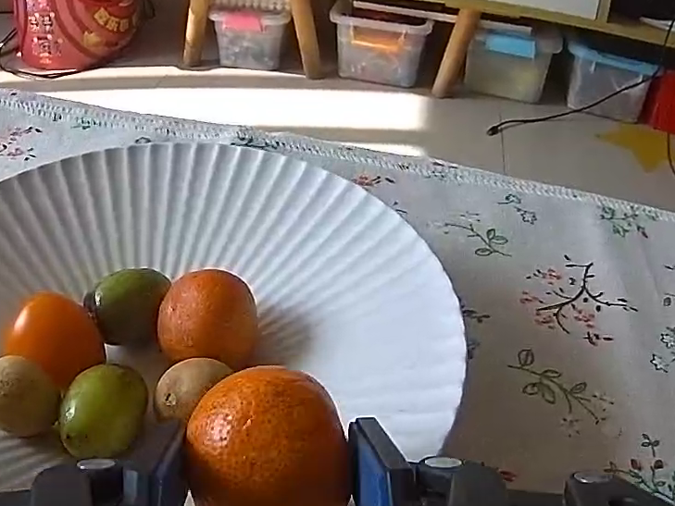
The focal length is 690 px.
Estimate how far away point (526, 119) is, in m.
1.08
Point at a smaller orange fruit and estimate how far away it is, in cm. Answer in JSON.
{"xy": [54, 331], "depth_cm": 21.9}
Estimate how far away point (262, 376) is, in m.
0.13
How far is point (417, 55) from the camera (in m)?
1.10
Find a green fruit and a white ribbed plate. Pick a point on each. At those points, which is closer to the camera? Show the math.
Green fruit: at (100, 414), depth: about 20.0 cm
White ribbed plate: at (357, 306), depth: about 23.7 cm
Compare the depths: 20.0 < 23.7
Closer to the camera: green fruit
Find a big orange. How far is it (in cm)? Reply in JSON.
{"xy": [265, 439], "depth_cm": 12.1}
